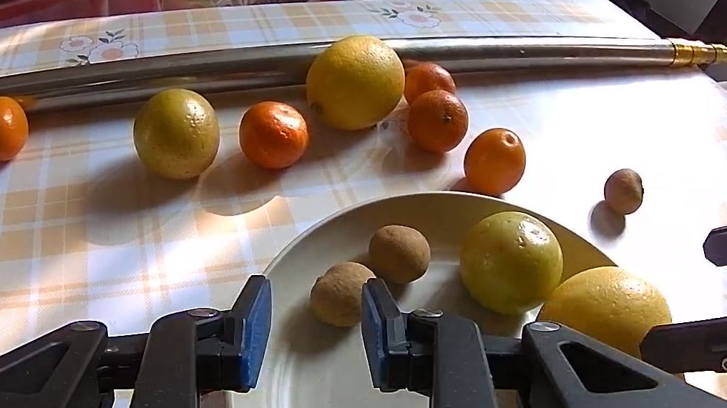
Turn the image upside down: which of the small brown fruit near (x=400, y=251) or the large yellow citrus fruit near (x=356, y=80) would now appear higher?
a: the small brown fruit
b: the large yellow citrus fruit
a: the small brown fruit

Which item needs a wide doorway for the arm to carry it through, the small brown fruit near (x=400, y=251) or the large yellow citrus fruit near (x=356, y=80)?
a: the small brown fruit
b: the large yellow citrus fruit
b: the large yellow citrus fruit

